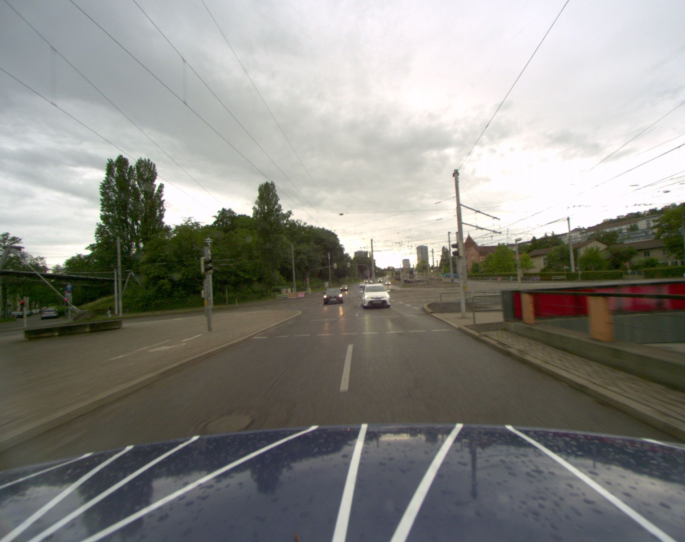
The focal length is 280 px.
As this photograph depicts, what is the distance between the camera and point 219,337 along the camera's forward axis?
9940mm

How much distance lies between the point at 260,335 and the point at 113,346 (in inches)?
331

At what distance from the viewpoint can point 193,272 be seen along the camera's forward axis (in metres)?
46.5

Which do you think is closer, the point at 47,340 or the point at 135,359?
the point at 135,359

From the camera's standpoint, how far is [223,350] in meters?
7.52

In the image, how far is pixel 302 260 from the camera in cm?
7158

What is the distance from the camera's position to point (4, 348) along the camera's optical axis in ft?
52.7

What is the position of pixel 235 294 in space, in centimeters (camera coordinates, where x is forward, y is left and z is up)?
(4853, 1773, -402)

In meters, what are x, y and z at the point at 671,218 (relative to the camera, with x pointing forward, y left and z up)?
(48.55, -62.28, 9.84)

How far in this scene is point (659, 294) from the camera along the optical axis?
6038 mm

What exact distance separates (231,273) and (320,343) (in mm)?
46314

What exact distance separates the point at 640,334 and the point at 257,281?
60279 mm

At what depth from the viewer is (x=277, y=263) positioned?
53372 mm

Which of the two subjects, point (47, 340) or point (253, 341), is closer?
point (253, 341)

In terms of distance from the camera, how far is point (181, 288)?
45592 mm

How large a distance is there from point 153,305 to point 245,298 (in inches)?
500

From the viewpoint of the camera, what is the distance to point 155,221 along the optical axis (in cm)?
6156

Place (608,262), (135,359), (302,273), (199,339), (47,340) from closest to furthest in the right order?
(135,359) < (199,339) < (47,340) < (608,262) < (302,273)

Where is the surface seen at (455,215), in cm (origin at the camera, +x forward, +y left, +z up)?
(2009, -832, 402)

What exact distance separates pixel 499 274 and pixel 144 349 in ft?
230

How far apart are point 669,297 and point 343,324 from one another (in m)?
9.58

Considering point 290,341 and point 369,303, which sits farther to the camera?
point 369,303

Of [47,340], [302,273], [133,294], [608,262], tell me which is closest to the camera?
[47,340]
